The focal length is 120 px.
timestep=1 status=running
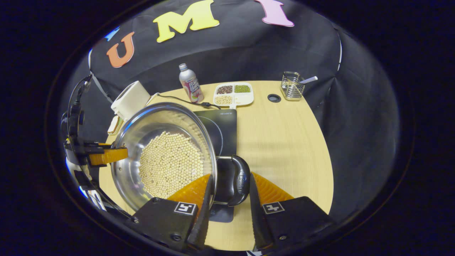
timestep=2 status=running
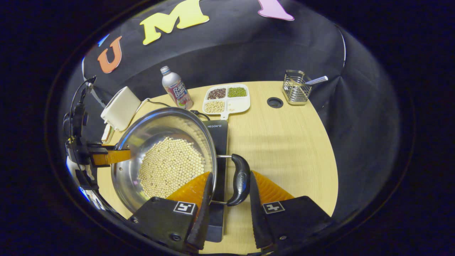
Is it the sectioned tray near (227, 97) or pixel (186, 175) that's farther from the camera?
sectioned tray near (227, 97)
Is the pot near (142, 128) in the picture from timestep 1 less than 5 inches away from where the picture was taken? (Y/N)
N
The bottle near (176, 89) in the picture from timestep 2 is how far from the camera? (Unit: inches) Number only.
11.2
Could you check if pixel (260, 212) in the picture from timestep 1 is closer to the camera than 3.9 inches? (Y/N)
Y
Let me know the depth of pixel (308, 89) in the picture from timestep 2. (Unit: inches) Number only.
9.2
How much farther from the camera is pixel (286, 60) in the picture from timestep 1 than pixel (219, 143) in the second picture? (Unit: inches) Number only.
6.6
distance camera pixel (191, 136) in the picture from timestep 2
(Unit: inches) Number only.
7.8
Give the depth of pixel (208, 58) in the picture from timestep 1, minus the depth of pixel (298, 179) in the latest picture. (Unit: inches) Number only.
10.1
